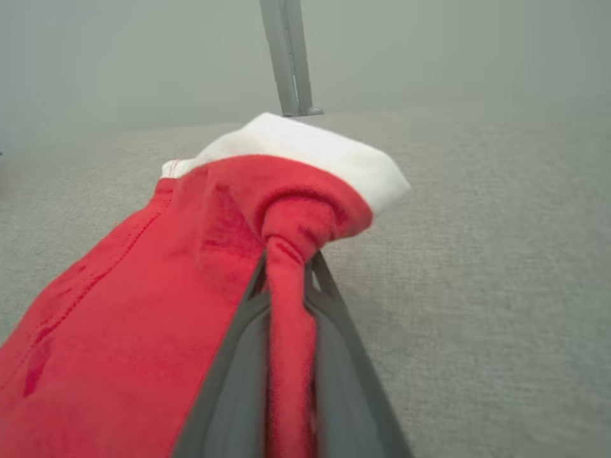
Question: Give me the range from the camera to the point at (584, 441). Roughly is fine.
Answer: The range from the camera to the point at (584, 441) is 13 cm.

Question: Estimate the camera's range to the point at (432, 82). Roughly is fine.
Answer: Relative to the camera, the point at (432, 82) sits at a depth of 64 cm.

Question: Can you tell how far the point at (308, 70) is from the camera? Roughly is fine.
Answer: The camera sees the point at (308, 70) at a depth of 66 cm.

